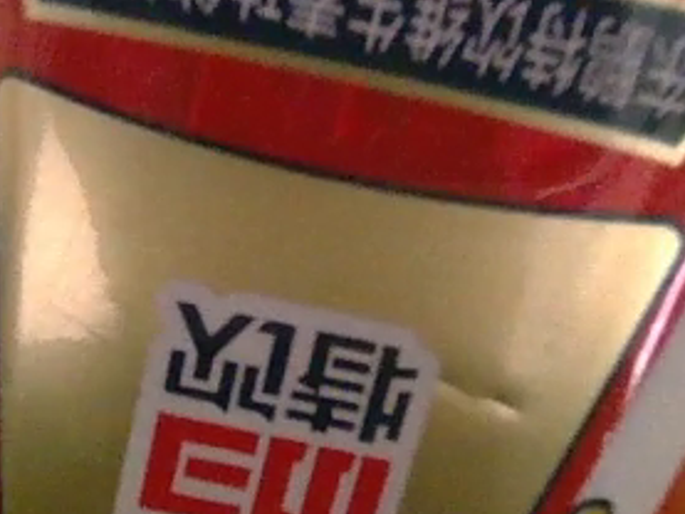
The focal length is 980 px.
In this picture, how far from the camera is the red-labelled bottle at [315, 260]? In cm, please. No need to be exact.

5

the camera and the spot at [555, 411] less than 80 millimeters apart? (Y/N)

Y

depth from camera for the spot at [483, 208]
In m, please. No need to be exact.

0.05

